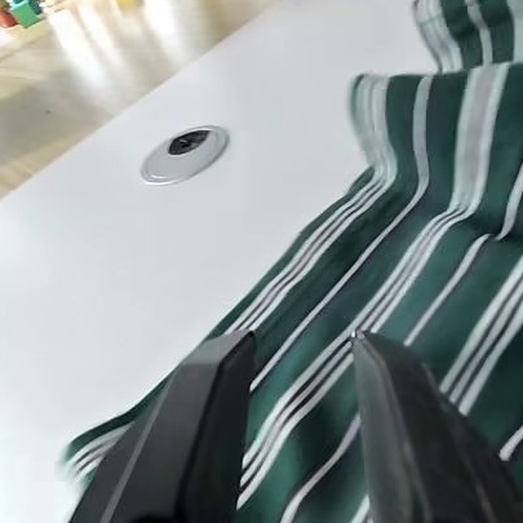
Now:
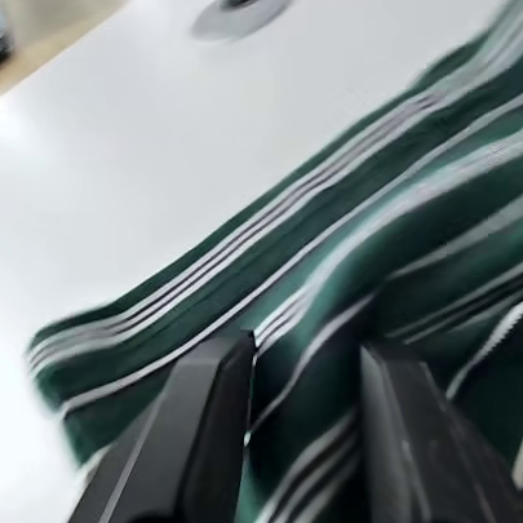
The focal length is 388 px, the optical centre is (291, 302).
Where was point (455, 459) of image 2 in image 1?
on the gripper
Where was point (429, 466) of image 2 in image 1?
on the gripper
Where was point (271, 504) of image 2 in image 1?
out of view
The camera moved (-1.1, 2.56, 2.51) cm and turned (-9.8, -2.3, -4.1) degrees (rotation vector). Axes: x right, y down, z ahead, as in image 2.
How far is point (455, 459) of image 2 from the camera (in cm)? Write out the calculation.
Same point in image 1: it moves with the camera, so can't triangulate
Estimated depth ≈ 5.7 cm
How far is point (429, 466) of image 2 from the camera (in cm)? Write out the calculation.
Same point in image 1: it moves with the camera, so can't triangulate
Estimated depth ≈ 5.7 cm
